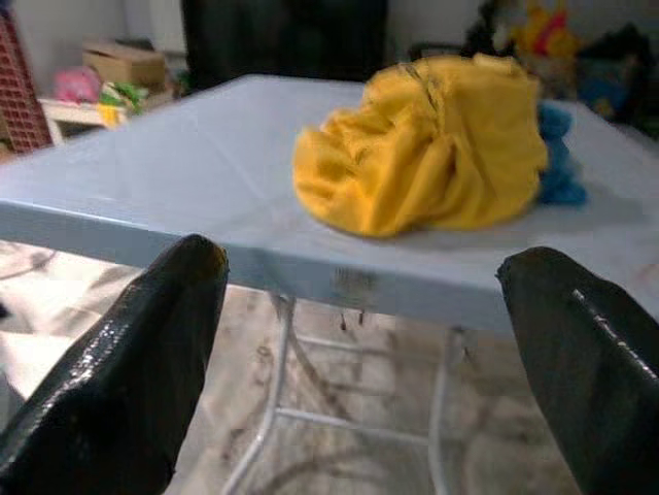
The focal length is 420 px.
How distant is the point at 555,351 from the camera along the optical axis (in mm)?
78

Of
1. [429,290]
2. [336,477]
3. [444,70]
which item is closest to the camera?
[429,290]

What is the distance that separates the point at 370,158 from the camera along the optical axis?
34.2 centimetres

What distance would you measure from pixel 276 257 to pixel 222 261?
20.7 cm

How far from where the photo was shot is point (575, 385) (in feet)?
0.239

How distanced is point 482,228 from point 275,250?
0.177 meters

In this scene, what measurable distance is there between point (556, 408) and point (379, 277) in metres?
0.215

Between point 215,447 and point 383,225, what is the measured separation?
84.1cm

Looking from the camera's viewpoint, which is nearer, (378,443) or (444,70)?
(444,70)

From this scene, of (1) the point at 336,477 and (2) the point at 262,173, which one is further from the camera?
(1) the point at 336,477

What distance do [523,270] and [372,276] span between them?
0.205 metres

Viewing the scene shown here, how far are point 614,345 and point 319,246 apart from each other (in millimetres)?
260

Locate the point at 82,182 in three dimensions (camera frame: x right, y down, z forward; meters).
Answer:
(-0.230, -0.059, 0.394)

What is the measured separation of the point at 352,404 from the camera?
1.067m

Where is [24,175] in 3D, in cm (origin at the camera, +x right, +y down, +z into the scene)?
(-28.8, -6.6, 39.9)

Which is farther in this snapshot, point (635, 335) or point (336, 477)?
point (336, 477)

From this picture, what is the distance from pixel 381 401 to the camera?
108.0cm

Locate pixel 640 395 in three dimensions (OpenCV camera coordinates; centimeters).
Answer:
(4.5, 2.2, 6.1)

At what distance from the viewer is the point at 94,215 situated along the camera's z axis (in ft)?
1.106

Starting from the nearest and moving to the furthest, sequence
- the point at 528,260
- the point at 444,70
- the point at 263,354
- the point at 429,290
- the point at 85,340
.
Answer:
the point at 85,340 < the point at 528,260 < the point at 429,290 < the point at 444,70 < the point at 263,354

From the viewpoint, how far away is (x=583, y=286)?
0.076 metres

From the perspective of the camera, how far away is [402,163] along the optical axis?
31.6cm

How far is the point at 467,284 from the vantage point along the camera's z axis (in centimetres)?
29.1
